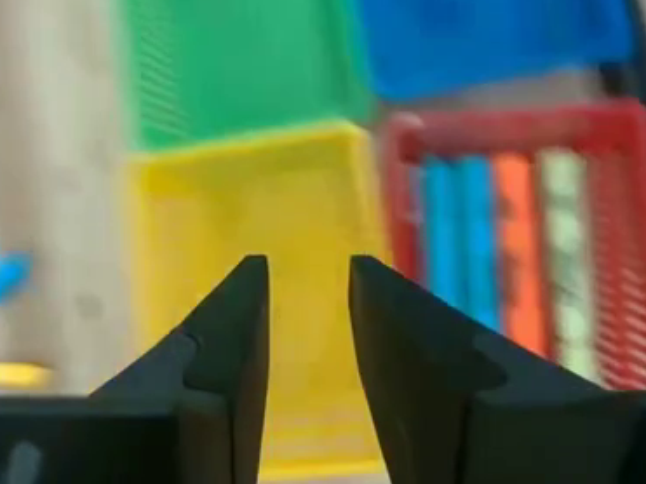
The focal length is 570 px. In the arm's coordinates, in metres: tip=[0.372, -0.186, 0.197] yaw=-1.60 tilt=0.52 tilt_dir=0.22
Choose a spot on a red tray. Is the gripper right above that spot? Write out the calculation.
Red tray: at (606, 129)
Spot straight below the gripper: (323, 263)
Gap right in the image ≈ 0.131 m
Gap up in the image ≈ 0.062 m
Image right, in the arm's axes = (cos(yaw), sin(yaw)) = (cos(-1.60), sin(-1.60)) = (-0.029, -1.000)
Image up, in the arm's axes = (-sin(yaw), cos(yaw)) = (1.000, -0.029)
Move = gap right * image right + gap up * image up = 0.131 * (-0.029, -1.000) + 0.062 * (1.000, -0.029) = (0.058, -0.133) m
Target = tip + move = (0.372, -0.186) + (0.058, -0.133) = (0.430, -0.319) m
Distance to move = sqrt(0.058^2 + (-0.133)^2) = 0.145 m
Lined up (within 0.02 m)? 0.145 >= 0.02, so no
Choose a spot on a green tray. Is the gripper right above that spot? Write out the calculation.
Green tray: at (242, 53)
Spot straight below the gripper: (323, 263)
Gap right in the image ≈ -0.046 m
Gap up in the image ≈ 0.121 m
Image right, in the arm's axes = (cos(yaw), sin(yaw)) = (cos(-1.60), sin(-1.60)) = (-0.029, -1.000)
Image up, in the arm's axes = (-sin(yaw), cos(yaw)) = (1.000, -0.029)
Move = gap right * image right + gap up * image up = -0.046 * (-0.029, -1.000) + 0.121 * (1.000, -0.029) = (0.122, 0.042) m
Target = tip + move = (0.372, -0.186) + (0.122, 0.042) = (0.494, -0.144) m
Distance to move = sqrt(0.122^2 + 0.042^2) = 0.129 m
Lined up (within 0.02 m)? 0.129 >= 0.02, so no
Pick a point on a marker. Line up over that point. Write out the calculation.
Marker: at (2, 279)
Spot straight below the gripper: (323, 263)
Gap right in the image ≈ -0.190 m
Gap up in the image ≈ -0.012 m
Image right, in the arm's axes = (cos(yaw), sin(yaw)) = (cos(-1.60), sin(-1.60)) = (-0.029, -1.000)
Image up, in the arm's axes = (-sin(yaw), cos(yaw)) = (1.000, -0.029)
Move = gap right * image right + gap up * image up = -0.190 * (-0.029, -1.000) + (-0.012) * (1.000, -0.029) = (-0.006, 0.190) m
Target = tip + move = (0.372, -0.186) + (-0.006, 0.190) = (0.366, 0.004) m
Distance to move = sqrt((-0.006)^2 + 0.190^2) = 0.190 m
Lined up already (within 0.02 m)? 0.190 >= 0.02, so no
